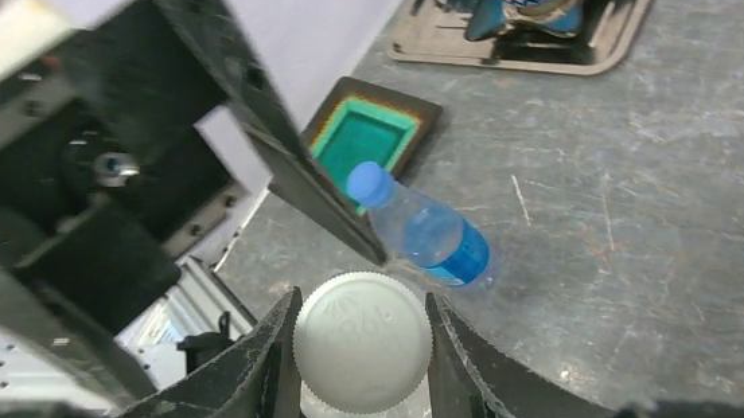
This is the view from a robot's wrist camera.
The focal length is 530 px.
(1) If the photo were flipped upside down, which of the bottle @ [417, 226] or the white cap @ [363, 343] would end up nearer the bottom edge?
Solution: the bottle
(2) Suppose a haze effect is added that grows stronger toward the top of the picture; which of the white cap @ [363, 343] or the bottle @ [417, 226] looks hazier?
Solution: the bottle
